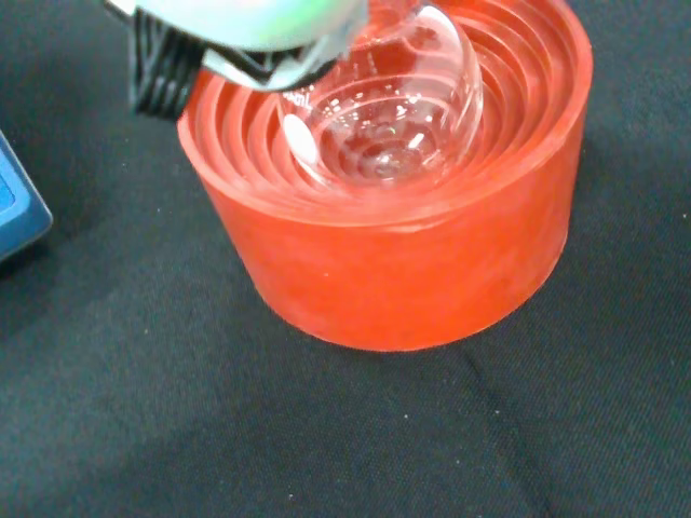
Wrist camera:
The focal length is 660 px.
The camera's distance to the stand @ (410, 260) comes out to 13.4 cm.
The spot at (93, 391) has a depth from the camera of 17.1 cm.
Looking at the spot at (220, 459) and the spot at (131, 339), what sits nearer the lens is the spot at (220, 459).
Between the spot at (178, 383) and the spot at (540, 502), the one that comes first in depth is the spot at (540, 502).
